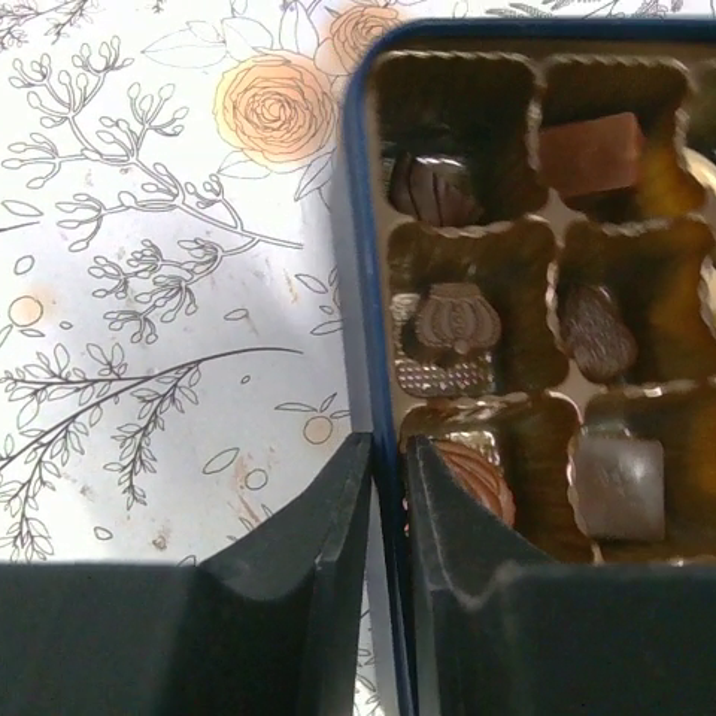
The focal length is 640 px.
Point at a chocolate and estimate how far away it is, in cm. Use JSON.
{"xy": [600, 343], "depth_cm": 18.6}
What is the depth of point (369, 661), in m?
0.17
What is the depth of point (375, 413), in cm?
13.8
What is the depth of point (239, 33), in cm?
21.4
